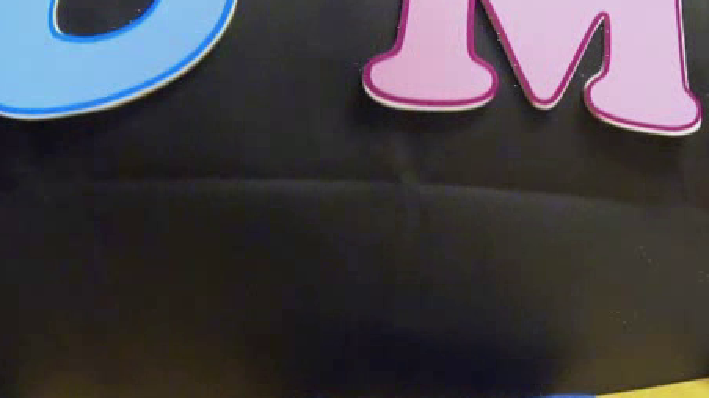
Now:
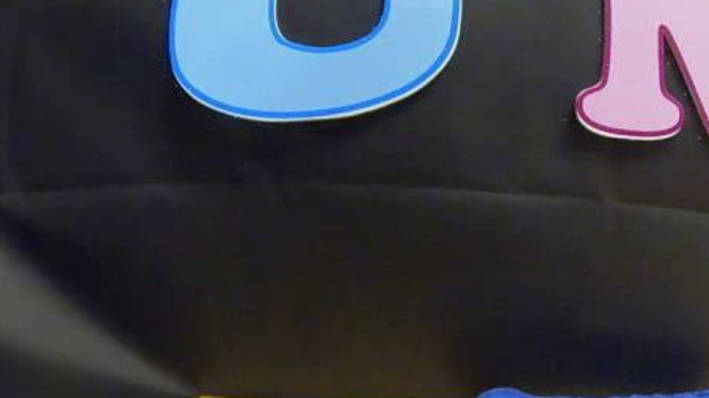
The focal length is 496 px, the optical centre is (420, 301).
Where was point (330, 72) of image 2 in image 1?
[97, 62]
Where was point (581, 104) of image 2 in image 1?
[369, 73]
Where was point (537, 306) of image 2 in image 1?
[331, 308]
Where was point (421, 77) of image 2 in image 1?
[188, 58]
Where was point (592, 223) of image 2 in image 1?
[386, 209]
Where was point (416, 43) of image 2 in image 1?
[186, 22]
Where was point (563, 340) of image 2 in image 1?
[368, 346]
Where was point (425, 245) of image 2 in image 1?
[199, 243]
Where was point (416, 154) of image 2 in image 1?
[183, 142]
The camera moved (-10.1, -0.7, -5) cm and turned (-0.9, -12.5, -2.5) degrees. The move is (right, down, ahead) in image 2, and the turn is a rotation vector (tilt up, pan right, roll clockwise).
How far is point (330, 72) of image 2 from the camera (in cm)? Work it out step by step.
Match in image 1: (97, 62)
Lens distortion: too large to triangulate
Depth ≈ 38.6 cm
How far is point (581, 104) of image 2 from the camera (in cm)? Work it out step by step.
Match in image 1: (369, 73)
Lens distortion: too large to triangulate
Depth ≈ 41.0 cm
